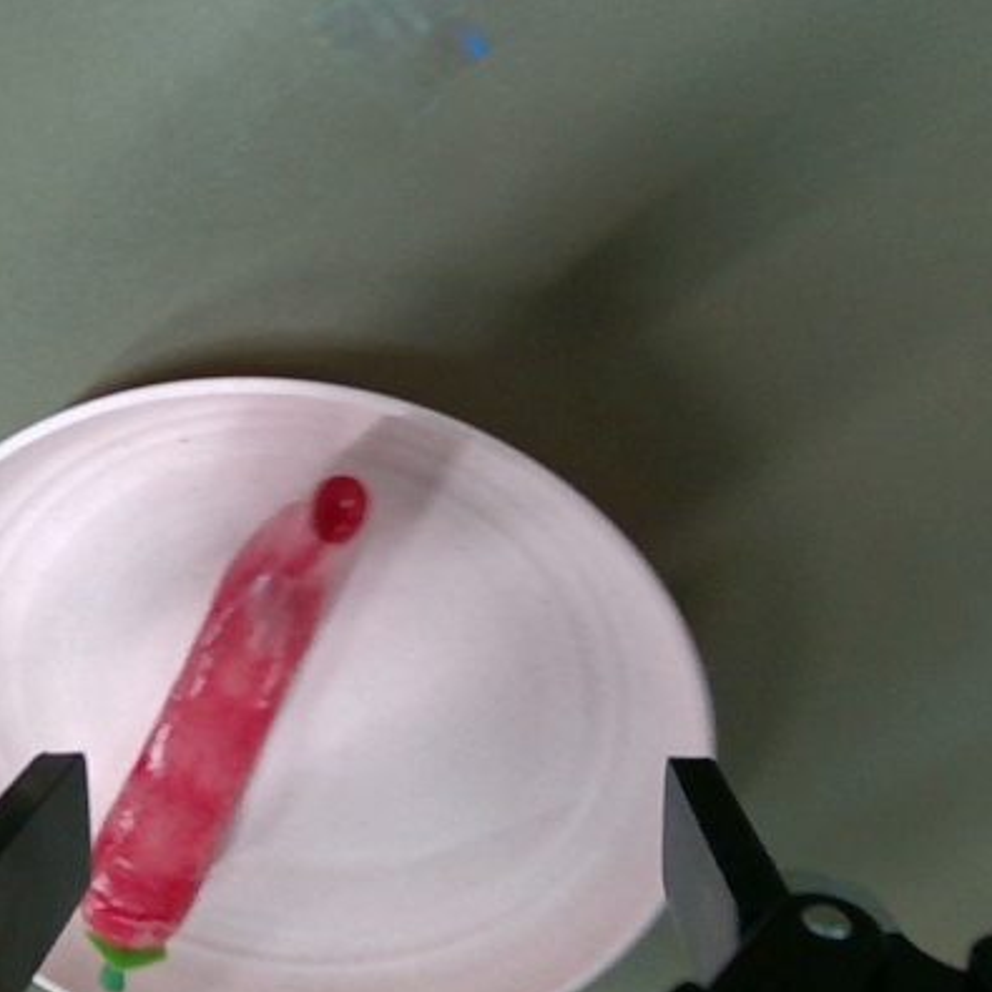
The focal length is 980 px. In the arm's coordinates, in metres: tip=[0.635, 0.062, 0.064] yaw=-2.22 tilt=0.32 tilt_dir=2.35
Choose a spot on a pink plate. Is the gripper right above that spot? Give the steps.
Pink plate: pixel (511, 626)
Spot straight below the gripper: (408, 574)
Error right in the picture ≈ 0.023 m
Error up in the picture ≈ -0.014 m
Picture right, in the arm's axes = (cos(yaw), sin(yaw)) = (cos(-2.22), sin(-2.22)) = (-0.605, -0.797)
Picture up, in the arm's axes = (-sin(yaw), cos(yaw)) = (0.797, -0.605)
Move = error right * picture right + error up * picture up = 0.023 * (-0.605, -0.797) + (-0.014) * (0.797, -0.605) = (-0.025, -0.010) m
New position = tip + move = (0.635, 0.062) + (-0.025, -0.010) = (0.610, 0.052) m
Length of the move = sqrt((-0.025)^2 + (-0.010)^2) = 0.027 m
Lined up (within 0.02 m)? 0.027 >= 0.02, so no
